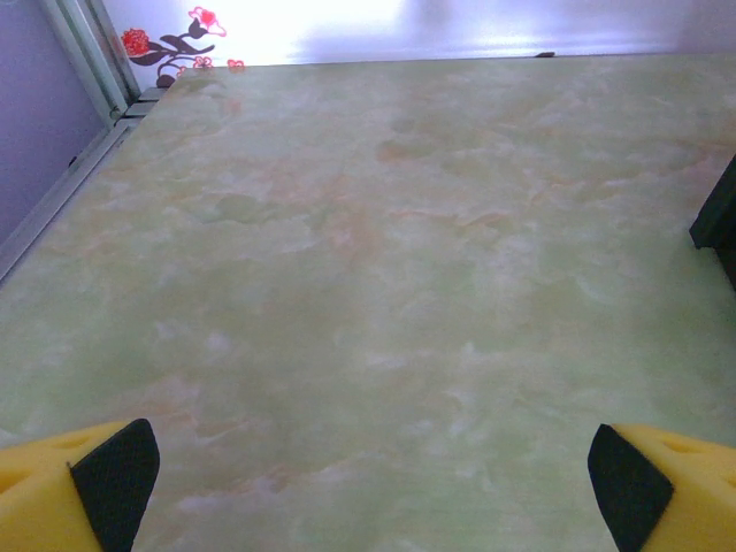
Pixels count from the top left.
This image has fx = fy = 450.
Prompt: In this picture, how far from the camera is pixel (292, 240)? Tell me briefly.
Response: Around 256 millimeters.

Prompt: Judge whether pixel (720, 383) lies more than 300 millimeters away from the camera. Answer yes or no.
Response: no

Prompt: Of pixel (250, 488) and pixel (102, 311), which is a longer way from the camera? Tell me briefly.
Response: pixel (102, 311)

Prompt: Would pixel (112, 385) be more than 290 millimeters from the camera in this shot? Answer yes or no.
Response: no

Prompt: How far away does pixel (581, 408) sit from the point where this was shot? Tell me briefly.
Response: About 178 millimeters.

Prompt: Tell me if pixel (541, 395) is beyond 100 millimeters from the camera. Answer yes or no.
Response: yes

